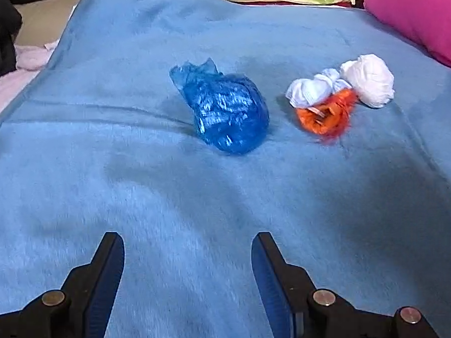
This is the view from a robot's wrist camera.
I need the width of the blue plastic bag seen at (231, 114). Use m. 0.060
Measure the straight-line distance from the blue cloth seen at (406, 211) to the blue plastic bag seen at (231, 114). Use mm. 166
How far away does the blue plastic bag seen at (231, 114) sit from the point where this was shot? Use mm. 249
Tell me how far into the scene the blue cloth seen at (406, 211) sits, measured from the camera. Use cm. 19.4
